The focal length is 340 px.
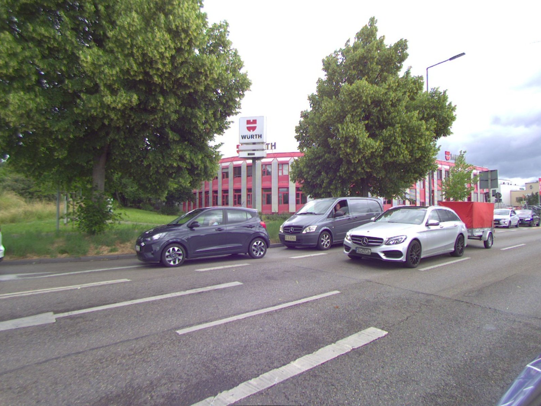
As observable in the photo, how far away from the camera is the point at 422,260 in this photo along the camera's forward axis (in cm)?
823

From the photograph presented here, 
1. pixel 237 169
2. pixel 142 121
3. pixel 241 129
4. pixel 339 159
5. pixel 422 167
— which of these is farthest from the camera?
pixel 237 169

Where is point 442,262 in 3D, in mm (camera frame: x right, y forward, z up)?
(4372, 8598, -1453)

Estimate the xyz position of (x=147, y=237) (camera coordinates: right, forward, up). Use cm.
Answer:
(-307, 835, -82)

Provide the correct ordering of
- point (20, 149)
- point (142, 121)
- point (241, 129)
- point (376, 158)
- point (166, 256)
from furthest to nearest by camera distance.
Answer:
point (241, 129)
point (376, 158)
point (20, 149)
point (142, 121)
point (166, 256)

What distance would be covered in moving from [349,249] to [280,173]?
36616 mm

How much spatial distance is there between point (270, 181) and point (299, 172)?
20.2m

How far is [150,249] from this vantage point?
8.12m

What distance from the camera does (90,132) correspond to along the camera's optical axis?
39.9 feet

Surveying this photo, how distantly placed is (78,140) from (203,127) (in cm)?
420

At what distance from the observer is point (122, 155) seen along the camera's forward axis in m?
11.6

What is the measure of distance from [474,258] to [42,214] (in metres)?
28.5

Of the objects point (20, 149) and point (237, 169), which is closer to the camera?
point (20, 149)

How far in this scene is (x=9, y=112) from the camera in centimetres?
847

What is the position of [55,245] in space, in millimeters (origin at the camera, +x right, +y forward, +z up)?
(-6885, 10710, -1308)

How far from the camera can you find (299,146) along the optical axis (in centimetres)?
2081

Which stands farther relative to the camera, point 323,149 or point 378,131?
point 323,149

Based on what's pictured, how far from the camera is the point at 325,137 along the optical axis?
19362mm

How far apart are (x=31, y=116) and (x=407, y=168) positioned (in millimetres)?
19924

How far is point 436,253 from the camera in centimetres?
892

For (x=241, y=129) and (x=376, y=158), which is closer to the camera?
(x=376, y=158)

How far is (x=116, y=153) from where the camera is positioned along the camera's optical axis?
11159mm

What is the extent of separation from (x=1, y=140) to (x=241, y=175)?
32.3 metres
